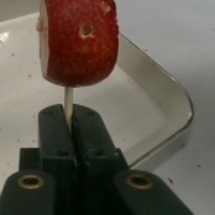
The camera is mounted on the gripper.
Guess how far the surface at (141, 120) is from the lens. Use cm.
about 20.8cm
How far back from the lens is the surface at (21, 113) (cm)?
about 17.8cm
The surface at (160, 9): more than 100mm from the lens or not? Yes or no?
yes
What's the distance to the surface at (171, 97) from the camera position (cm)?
about 21.8cm
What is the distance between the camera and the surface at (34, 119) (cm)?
about 17.9cm
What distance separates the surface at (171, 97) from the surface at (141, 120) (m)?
about 0.027m
